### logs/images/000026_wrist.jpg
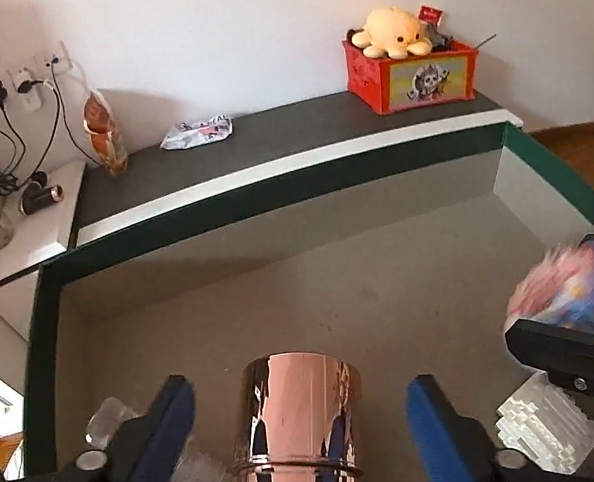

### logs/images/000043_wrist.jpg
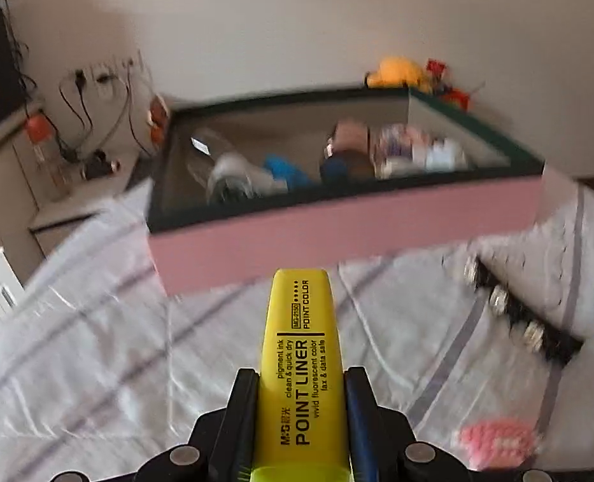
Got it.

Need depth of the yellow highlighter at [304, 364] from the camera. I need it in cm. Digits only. 11
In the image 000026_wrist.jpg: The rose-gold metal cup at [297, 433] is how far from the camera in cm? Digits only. 11
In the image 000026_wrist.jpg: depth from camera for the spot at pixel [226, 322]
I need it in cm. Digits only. 19
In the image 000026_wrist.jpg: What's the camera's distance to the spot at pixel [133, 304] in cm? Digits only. 20
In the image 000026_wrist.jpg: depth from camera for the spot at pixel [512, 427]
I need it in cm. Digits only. 12
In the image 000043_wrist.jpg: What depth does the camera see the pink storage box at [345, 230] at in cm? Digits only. 24
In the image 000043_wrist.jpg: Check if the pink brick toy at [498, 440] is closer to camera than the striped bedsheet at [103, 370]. yes
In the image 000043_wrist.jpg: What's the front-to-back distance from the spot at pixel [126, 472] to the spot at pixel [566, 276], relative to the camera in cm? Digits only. 9
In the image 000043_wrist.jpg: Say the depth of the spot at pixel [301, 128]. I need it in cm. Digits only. 43
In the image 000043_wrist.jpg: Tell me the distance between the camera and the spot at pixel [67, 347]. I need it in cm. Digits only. 20
